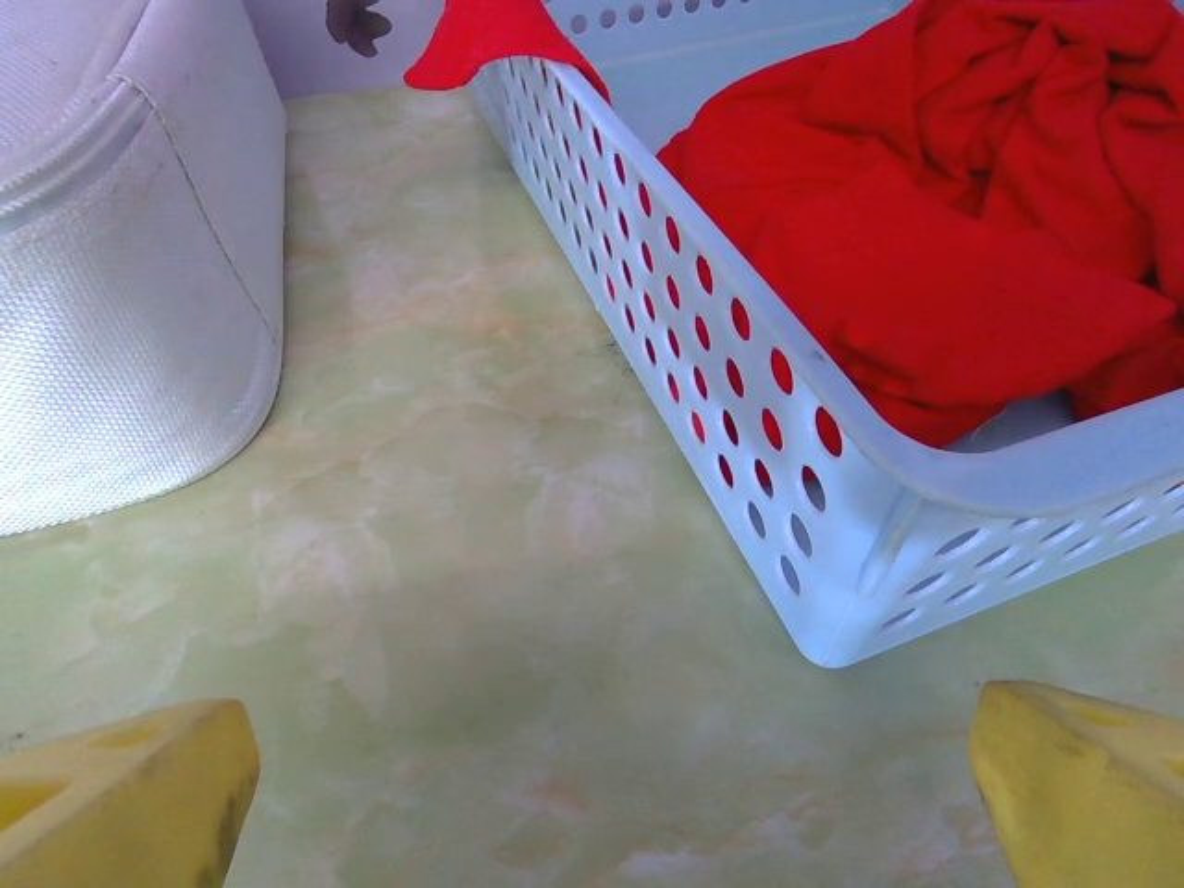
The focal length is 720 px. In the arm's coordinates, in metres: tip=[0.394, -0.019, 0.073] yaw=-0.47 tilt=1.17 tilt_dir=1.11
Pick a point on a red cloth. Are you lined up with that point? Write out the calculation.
Red cloth: pixel (951, 185)
Spot straight below the gripper: (623, 848)
Gap right in the picture ≈ 0.120 m
Gap up in the picture ≈ 0.194 m
Picture right, in the arm's axes = (cos(yaw), sin(yaw)) = (cos(-0.47), sin(-0.47)) = (0.892, -0.453)
Picture up, in the arm's axes = (-sin(yaw), cos(yaw)) = (0.453, 0.892)
Move = gap right × picture right + gap up × picture up = 0.120 × (0.892, -0.453) + 0.194 × (0.453, 0.892) = (0.195, 0.119) m
Goal = tip + move = (0.394, -0.019) + (0.195, 0.119) = (0.589, 0.100) m
Distance to move = √(0.195² + 0.119²) = 0.228 m
Lined up (within 0.02 m)? 0.228 ≥ 0.02, so no
